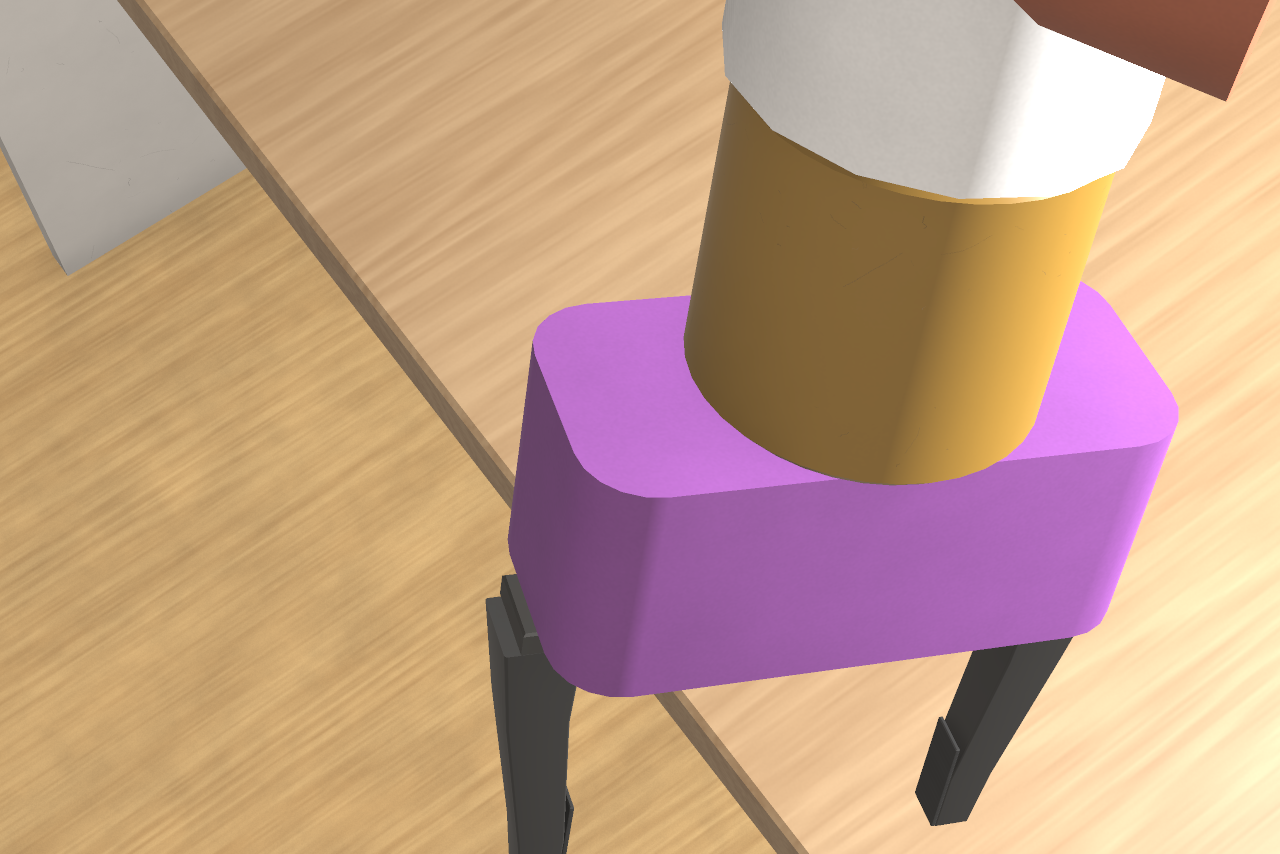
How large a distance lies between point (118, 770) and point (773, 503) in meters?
1.070

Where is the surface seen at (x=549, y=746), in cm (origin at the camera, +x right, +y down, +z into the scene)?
(-1.8, 6.5, 46.0)

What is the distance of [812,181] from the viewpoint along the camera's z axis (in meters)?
0.364

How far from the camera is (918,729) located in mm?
668

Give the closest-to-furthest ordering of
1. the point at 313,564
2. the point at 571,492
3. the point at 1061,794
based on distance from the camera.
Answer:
the point at 571,492, the point at 1061,794, the point at 313,564

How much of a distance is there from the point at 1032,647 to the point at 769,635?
86 mm

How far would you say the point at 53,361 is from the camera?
150.9 cm

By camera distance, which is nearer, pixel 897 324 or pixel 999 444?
pixel 897 324

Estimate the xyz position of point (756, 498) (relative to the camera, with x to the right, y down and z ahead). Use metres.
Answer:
(0.021, 0.013, 0.397)

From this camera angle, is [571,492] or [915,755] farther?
[915,755]

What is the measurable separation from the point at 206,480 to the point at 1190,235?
87.5cm

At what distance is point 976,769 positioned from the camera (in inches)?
20.15

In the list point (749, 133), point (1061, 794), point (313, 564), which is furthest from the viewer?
point (313, 564)

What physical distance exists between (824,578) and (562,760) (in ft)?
0.263

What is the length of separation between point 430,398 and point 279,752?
712mm

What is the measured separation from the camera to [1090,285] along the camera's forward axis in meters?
0.729

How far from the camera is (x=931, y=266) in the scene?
14.38 inches

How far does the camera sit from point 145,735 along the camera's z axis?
4.599ft

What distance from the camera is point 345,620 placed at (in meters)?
1.433

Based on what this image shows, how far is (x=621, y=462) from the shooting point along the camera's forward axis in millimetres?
396

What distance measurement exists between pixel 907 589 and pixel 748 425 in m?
0.052

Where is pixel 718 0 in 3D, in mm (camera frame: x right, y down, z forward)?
(27, -146, 775)
